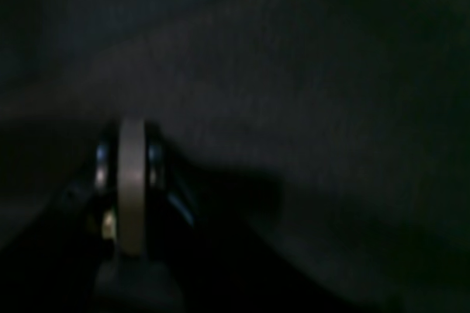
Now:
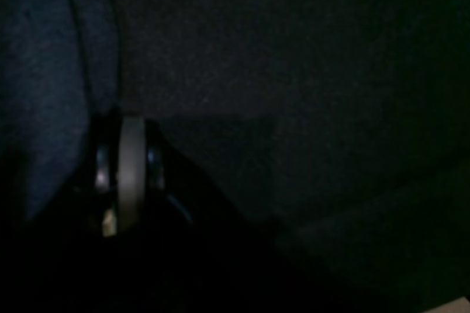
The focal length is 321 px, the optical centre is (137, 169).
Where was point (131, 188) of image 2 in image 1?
moved
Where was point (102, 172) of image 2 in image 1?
on the gripper
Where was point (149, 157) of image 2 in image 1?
on the gripper
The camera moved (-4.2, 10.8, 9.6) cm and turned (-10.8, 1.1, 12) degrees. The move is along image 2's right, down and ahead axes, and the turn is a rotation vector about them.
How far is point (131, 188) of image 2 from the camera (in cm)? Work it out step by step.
Same point in image 1: it moved, so can't triangulate
Depth ≈ 8.8 cm
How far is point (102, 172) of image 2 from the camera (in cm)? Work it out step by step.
Same point in image 1: it moves with the camera, so can't triangulate
Depth ≈ 8.4 cm
